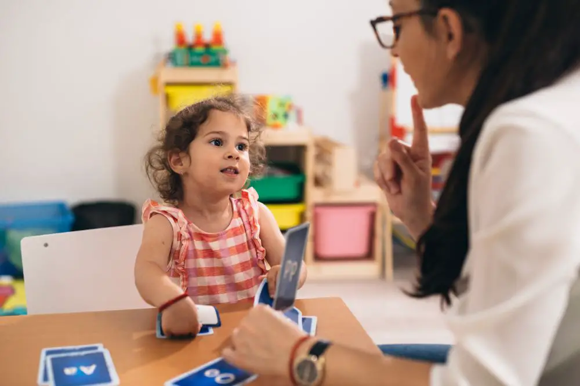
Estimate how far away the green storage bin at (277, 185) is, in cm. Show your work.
Edges: (250, 182), (304, 182)
Physical span ~ 28.2 cm
Apparent span = 304 - 250 = 54 px
Focal length ~ 650 px
Distance = focal length * physical span / apparent span = 650 * 28.2 / 54 = 339.4 cm
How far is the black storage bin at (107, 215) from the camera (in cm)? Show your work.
Edges: (74, 216), (136, 210)
Physical span ~ 33.9 cm
Apparent span = sqrt((136 - 74)**2 + (216 - 210)**2) = 62 px
Distance = focal length * physical span / apparent span = 650 * 33.9 / 62 = 355.4 cm
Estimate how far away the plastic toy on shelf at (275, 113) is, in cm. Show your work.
Edges: (255, 111), (302, 111)
Physical span ~ 24.3 cm
Apparent span = 302 - 255 = 47 px
Distance = focal length * physical span / apparent span = 650 * 24.3 / 47 = 336.1 cm
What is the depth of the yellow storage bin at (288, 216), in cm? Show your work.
Edges: (266, 206), (305, 206)
Physical span ~ 20.0 cm
Apparent span = 305 - 266 = 39 px
Distance = focal length * physical span / apparent span = 650 * 20.0 / 39 = 333.3 cm
